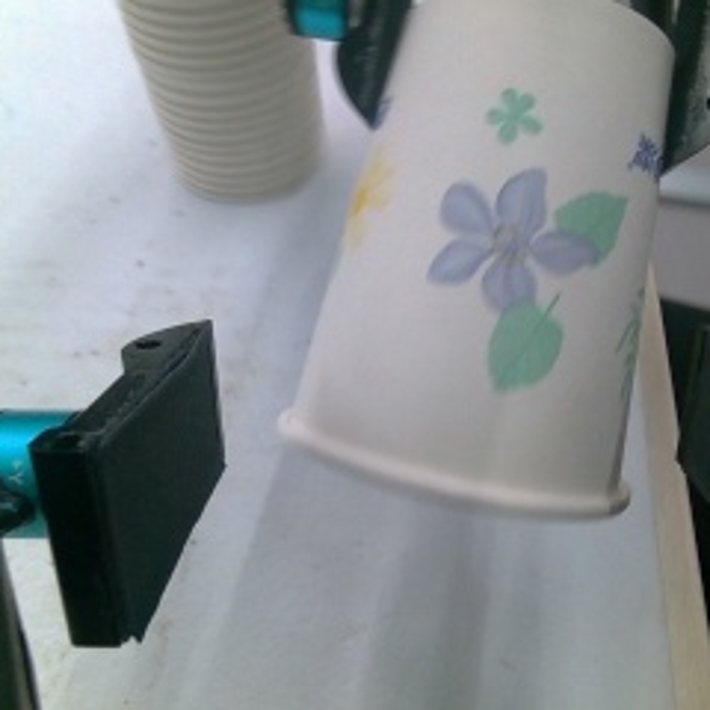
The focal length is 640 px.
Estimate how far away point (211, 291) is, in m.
0.257
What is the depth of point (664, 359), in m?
0.235
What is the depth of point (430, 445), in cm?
9.9
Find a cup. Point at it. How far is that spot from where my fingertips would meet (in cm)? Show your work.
Where the fingertips would meet: pixel (448, 396), depth ≈ 11.4 cm
Cup: pixel (465, 389), depth ≈ 9.9 cm
Forward = object depth - fingertip depth = 9.9 - 11.4 = -1.5 cm
Right of the fingertips ≈ 0.2 cm
Down from the fingertips ≈ -0.2 cm
Distance = √(forward² + right² + down²) = √((-1.5)² + 0.2² + (-0.2)²) = 1.5 cm
